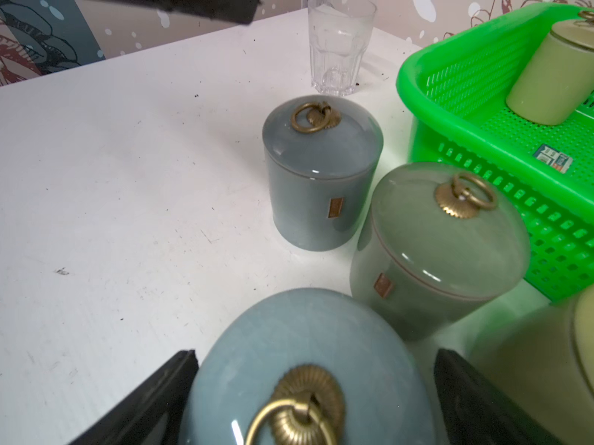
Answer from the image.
> What's the camera's distance to the light blue canister located at (295,331)? Round it. Use a full sentence.
The depth of the light blue canister located at (295,331) is 3 inches.
> Which one is more distant from the lens: the spot at pixel (575,401) or the spot at pixel (259,198)? Use a full sentence.
From the camera's viewpoint, the farther of the spot at pixel (575,401) and the spot at pixel (259,198) is the spot at pixel (259,198).
> Which is the closer of the two, the spot at pixel (353,189) or the spot at pixel (23,303)? Use a full sentence.
Of the spot at pixel (353,189) and the spot at pixel (23,303), the lower depth value goes to the spot at pixel (353,189).
